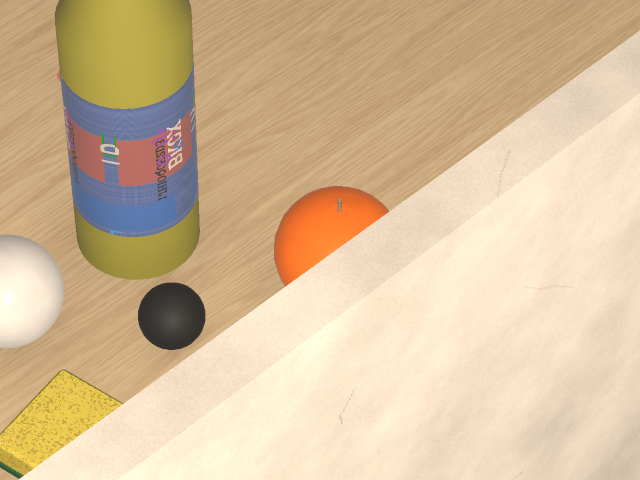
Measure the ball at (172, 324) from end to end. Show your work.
True span ≈ 3.9 cm
Opposite edges: (172, 282), (172, 349)
Span in the image = 349 - 282 = 67 px
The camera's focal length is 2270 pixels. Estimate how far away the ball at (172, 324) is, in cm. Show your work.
Depth = focal length * true span / span in the image = 2270 * 3.9 / 67 = 132.1 cm
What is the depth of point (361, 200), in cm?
133.1
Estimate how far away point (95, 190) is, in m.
1.324
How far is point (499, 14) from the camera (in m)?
1.532
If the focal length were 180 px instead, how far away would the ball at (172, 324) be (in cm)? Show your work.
Depth = focal length * true span / span in the image = 180 * 3.9 / 67 = 10.5 cm
